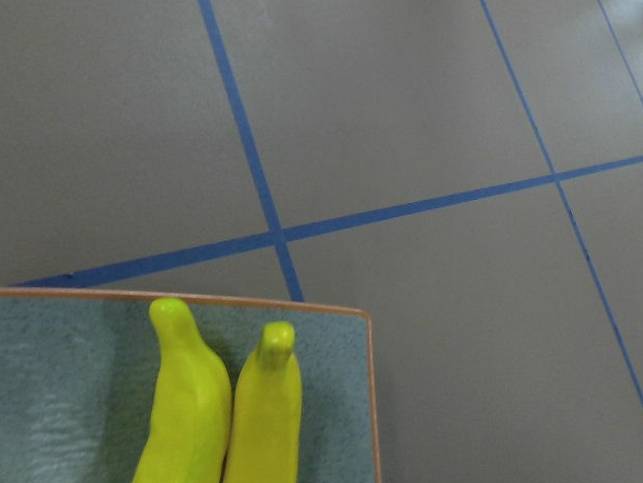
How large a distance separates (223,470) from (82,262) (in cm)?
13.8

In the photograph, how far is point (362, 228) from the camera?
38.5 cm

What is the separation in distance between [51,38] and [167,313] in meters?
0.203

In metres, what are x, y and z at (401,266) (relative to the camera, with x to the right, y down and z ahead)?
(0.067, 0.021, 0.397)

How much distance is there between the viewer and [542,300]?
492 mm

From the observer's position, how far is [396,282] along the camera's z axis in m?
0.388

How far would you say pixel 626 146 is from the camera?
0.723 m

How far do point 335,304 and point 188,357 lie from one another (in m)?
0.156

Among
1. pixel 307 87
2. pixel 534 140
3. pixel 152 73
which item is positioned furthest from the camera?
pixel 534 140

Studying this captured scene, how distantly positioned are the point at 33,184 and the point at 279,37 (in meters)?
0.227

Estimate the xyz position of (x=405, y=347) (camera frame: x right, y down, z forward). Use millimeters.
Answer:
(66, 83, 375)

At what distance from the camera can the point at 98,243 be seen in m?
0.273

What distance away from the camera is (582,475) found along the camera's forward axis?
449 mm

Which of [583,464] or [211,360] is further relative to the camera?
[583,464]

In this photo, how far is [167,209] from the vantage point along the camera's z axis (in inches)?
11.84

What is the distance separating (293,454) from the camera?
21.8 cm

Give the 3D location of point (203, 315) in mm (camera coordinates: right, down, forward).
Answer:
(-58, 37, 235)

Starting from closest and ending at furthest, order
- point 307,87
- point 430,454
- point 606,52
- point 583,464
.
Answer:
point 430,454, point 307,87, point 583,464, point 606,52

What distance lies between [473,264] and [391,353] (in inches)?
5.42

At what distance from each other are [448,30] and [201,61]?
0.321m

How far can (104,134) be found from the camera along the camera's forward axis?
0.293 m

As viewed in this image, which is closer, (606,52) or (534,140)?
(534,140)

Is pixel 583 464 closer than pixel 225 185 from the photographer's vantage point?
No
